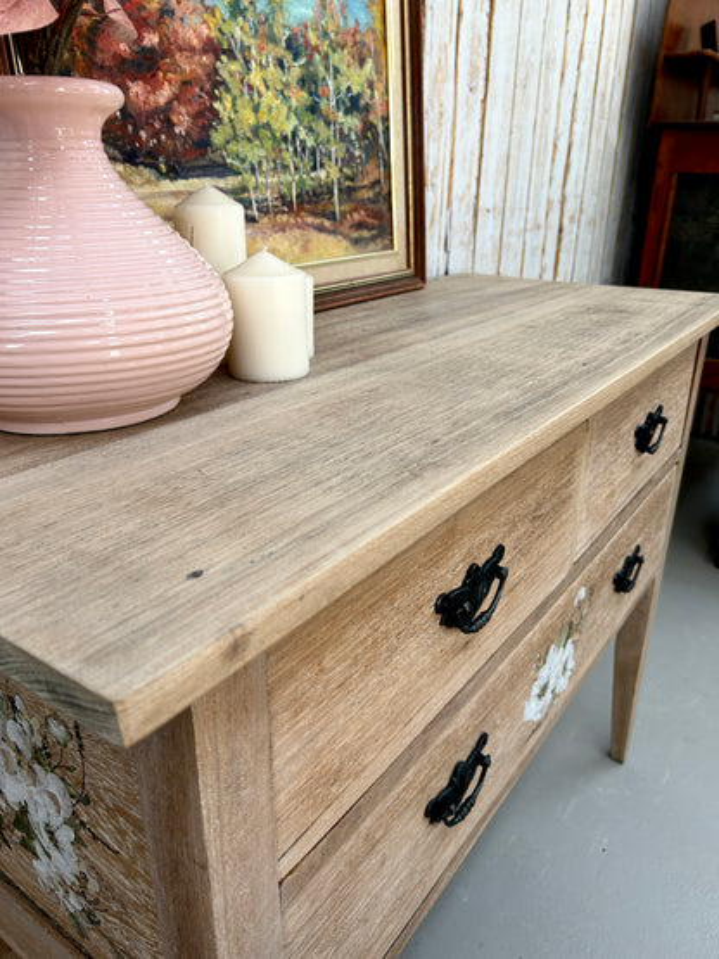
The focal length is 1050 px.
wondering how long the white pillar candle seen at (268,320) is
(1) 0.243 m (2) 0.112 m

(2)

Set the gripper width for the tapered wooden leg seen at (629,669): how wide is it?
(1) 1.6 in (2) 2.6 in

(1)

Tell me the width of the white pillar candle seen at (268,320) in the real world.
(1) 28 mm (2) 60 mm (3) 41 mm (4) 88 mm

(2)

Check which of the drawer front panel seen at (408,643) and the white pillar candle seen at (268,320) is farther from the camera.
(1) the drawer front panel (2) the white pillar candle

(2)

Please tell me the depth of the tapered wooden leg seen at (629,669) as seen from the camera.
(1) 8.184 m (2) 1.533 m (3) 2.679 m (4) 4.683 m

(2)

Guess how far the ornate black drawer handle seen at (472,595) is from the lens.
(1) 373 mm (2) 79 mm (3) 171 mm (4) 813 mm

(4)

